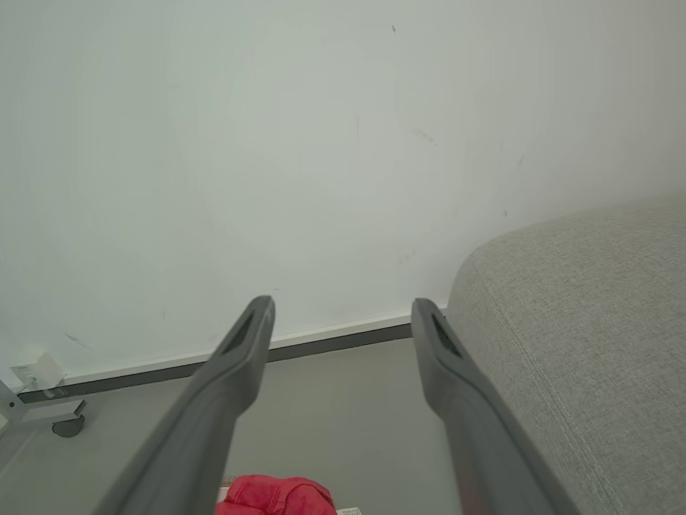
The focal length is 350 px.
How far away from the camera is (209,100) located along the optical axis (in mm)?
595

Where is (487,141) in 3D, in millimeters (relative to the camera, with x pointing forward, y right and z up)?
(607, 245, 198)

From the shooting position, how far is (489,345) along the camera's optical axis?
12.88 inches

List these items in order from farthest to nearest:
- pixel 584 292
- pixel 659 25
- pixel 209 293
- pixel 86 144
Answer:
pixel 209 293 > pixel 86 144 > pixel 659 25 > pixel 584 292

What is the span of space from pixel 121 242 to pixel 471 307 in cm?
69.4

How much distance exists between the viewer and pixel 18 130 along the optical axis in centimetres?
62.1

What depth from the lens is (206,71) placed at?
0.576m

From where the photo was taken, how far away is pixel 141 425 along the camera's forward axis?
765 mm

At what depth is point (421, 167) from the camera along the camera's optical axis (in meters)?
0.631

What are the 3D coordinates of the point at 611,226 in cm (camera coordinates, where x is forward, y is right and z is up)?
(35.4, 27.6, 3.2)

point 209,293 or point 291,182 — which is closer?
point 291,182

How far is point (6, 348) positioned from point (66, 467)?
38.6 centimetres

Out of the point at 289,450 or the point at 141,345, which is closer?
the point at 289,450

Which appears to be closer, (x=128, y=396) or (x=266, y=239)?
(x=266, y=239)

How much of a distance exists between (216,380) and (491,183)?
0.656m

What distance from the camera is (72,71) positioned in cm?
57.9

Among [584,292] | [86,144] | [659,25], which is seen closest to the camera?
[584,292]

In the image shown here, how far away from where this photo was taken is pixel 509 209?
0.660 m

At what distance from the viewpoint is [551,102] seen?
57.7 cm

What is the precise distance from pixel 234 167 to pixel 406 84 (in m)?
0.326

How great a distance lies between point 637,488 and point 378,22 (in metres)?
0.612

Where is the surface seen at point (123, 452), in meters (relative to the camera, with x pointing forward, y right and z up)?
(0.703, -0.476, -0.418)

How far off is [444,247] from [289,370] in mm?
455
